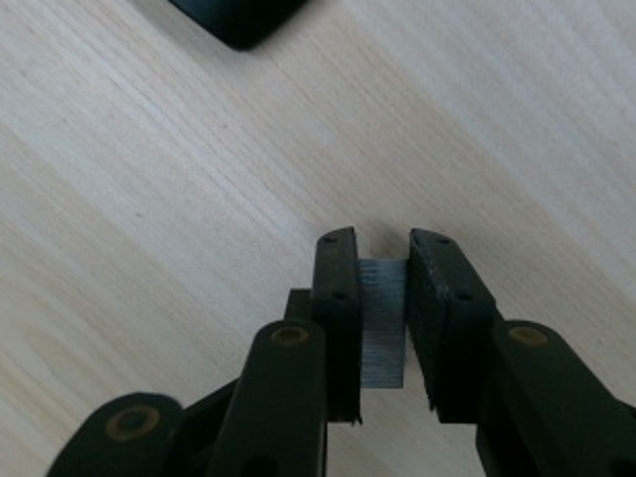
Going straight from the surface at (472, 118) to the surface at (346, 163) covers 0.033 meters.
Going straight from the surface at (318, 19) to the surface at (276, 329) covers 0.076 meters.
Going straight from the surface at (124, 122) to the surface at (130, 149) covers 0.007 meters.
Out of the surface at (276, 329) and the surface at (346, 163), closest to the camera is the surface at (276, 329).
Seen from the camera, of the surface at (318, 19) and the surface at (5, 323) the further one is the surface at (5, 323).
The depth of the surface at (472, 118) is 0.108 meters.
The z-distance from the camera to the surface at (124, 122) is 0.119 meters.
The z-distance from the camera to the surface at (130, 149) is 0.120 meters.
